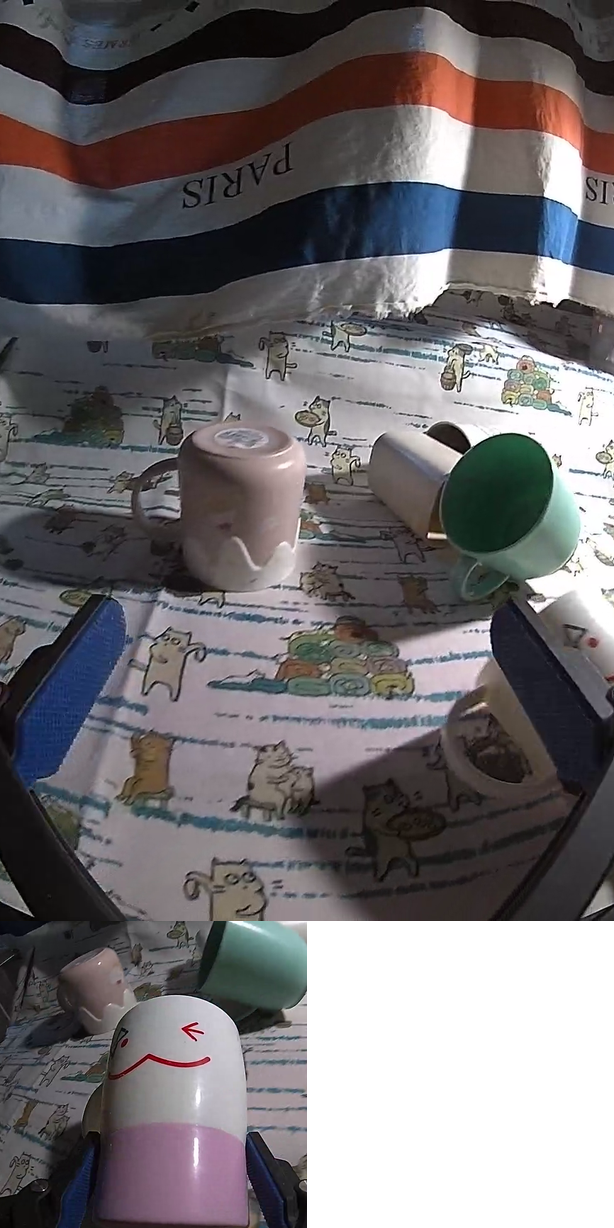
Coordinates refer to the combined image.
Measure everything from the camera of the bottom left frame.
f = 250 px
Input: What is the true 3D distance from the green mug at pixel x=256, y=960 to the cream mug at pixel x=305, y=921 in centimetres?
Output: 18.1 cm
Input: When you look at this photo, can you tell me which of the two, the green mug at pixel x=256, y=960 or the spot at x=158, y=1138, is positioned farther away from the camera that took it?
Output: the green mug at pixel x=256, y=960
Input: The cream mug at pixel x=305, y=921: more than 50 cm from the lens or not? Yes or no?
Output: no
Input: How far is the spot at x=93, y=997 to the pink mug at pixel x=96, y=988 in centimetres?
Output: 1.0 cm
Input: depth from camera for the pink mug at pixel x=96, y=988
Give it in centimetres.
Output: 27.8 cm
